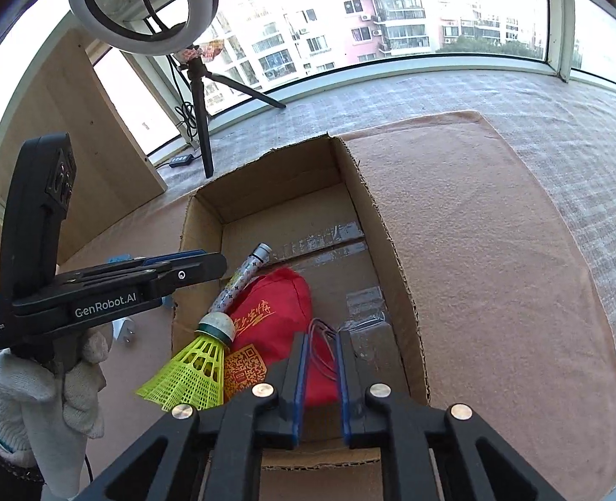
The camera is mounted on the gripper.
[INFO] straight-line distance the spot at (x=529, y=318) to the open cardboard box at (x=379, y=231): 0.149 metres
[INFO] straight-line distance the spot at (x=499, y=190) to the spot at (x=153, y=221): 0.499 metres
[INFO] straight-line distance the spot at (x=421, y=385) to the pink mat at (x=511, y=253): 0.156 metres
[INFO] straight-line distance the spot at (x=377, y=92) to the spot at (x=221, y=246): 0.362 metres
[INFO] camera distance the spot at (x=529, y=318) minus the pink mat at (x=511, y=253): -0.032 metres
